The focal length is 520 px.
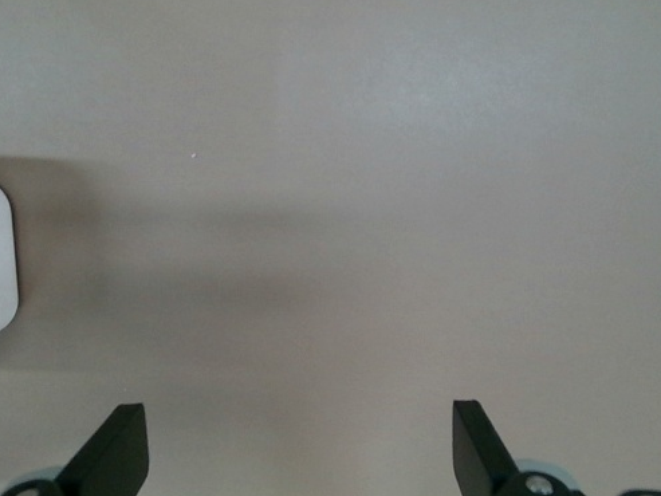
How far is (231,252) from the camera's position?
630 millimetres

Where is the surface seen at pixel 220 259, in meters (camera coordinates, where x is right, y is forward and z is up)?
(-0.133, 0.632, -0.013)

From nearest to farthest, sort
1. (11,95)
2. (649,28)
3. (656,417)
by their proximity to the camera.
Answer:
(649,28)
(11,95)
(656,417)

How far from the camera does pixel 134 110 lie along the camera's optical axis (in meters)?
0.60

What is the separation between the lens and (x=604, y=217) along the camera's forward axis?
1.970 feet

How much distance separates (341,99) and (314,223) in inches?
5.76

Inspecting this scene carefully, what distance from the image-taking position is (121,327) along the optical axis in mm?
657

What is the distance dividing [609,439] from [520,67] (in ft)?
1.56

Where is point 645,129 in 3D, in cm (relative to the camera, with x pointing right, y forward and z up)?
(35.8, 57.6, 13.5)

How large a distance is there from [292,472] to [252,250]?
30.1 cm

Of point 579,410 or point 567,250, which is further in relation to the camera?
point 579,410

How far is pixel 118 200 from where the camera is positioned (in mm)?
622

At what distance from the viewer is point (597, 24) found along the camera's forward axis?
554 mm

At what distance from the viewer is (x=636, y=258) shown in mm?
609

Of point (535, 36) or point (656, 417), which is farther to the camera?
point (656, 417)

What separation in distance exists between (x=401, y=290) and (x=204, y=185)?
10.50 inches

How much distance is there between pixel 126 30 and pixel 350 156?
0.960ft

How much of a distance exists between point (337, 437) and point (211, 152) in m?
0.39

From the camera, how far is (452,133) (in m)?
0.59

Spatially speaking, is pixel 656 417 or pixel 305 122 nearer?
pixel 305 122

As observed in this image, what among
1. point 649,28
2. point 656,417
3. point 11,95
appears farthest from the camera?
point 656,417

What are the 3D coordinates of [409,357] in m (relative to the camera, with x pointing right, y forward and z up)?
(0.098, 0.649, -0.135)

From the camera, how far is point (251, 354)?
65.7 centimetres
